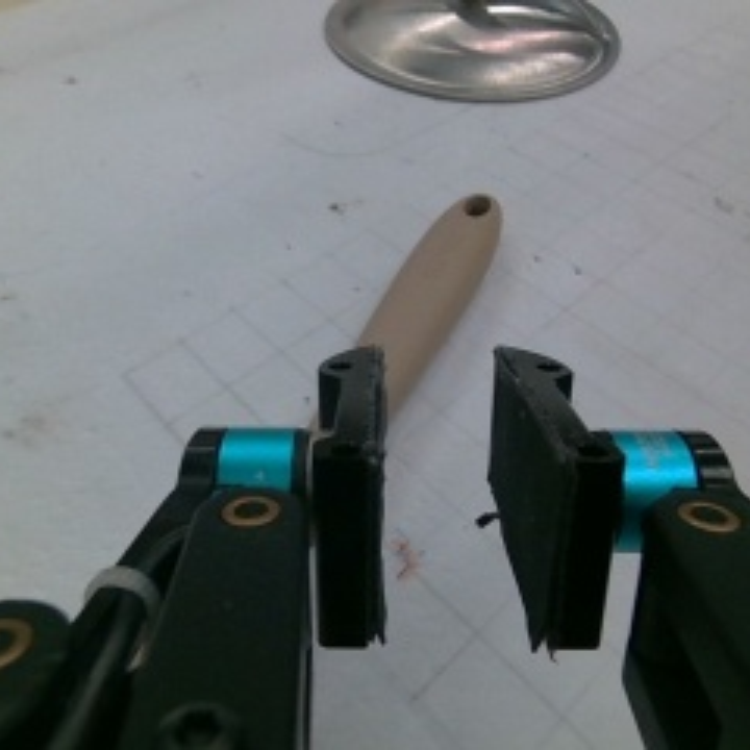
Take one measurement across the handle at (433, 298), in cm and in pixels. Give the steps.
True span ≈ 2.4 cm
Endpoints: (396, 275), (462, 316)
Apparent span = √((462 - 396)² + (316 - 275)²) = 78 px
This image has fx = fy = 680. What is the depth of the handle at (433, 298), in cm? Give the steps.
Depth = focal length · true span / apparent span = 680 · 2.4 / 78 = 20.9 cm
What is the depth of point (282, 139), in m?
0.28
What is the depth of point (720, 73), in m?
0.33
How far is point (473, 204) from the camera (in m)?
0.23
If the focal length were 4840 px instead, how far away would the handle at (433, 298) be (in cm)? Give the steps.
Depth = focal length · true span / apparent span = 4840 · 2.4 / 78 = 148.9 cm
